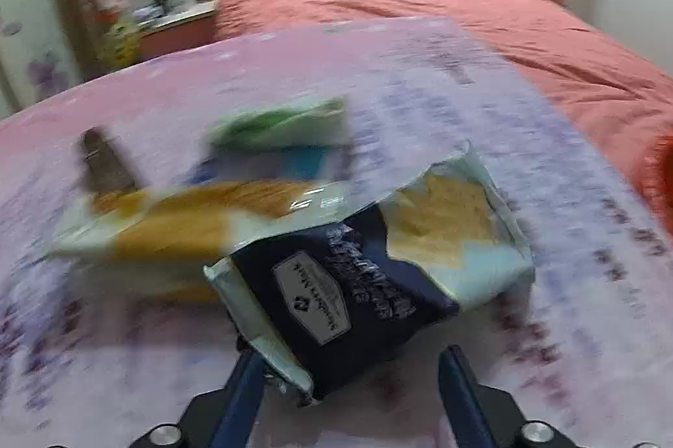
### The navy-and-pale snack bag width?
about 43 millimetres

